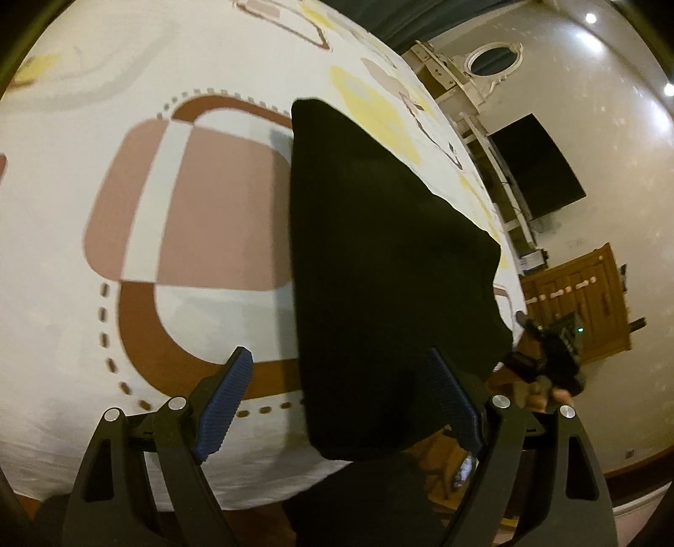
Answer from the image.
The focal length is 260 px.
How far back from the lens is pixel (511, 378) (inches)? Round it. Spell it out.

fifty-seven inches

Please compute the straight-line distance between pixel (148, 338) and pixel (270, 303). [inches] Round it. Spell it out.

three inches

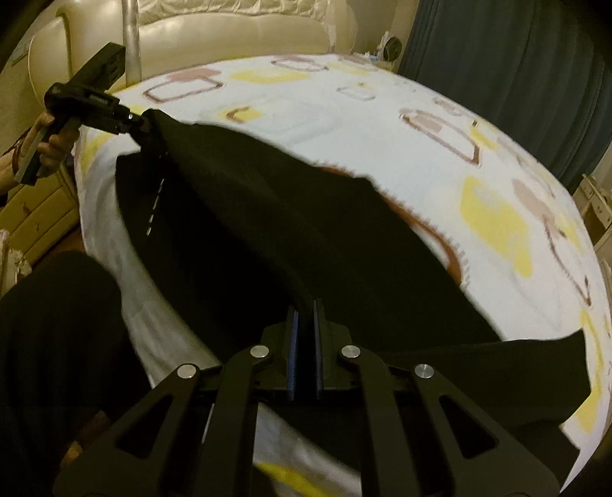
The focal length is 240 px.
How far back from the lens is pixel (248, 364) (inches)? Round it. Spell it out.

three inches

Please compute the straight-line distance between pixel (362, 356) and pixel (338, 87). [inches] Round it. Spell it out.

thirty inches

